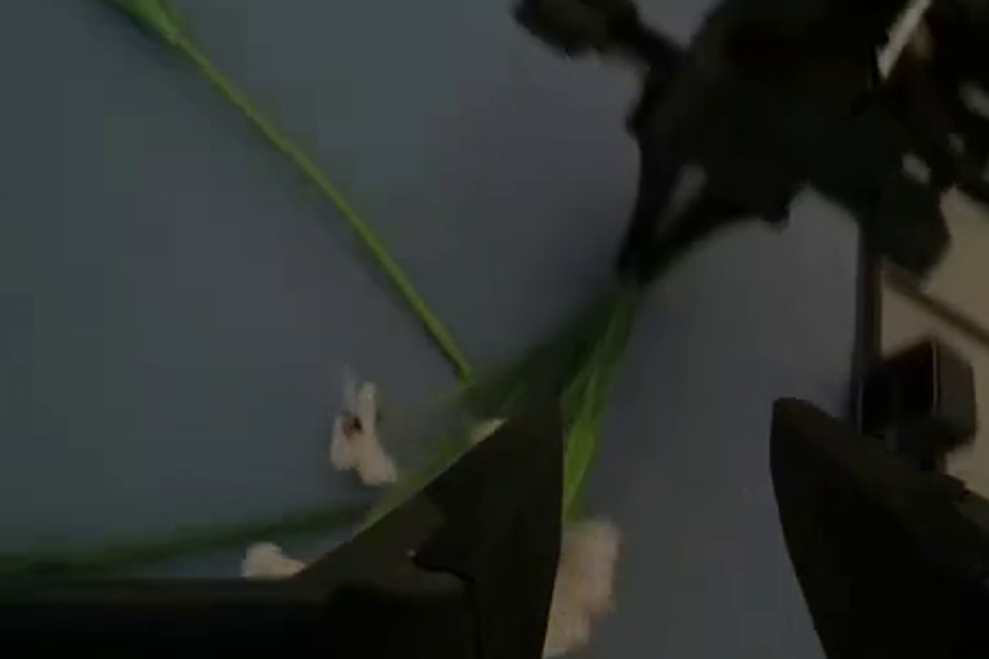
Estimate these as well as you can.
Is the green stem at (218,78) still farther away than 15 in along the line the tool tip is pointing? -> no
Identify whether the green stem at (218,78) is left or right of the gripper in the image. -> left
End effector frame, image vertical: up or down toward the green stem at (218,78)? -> up
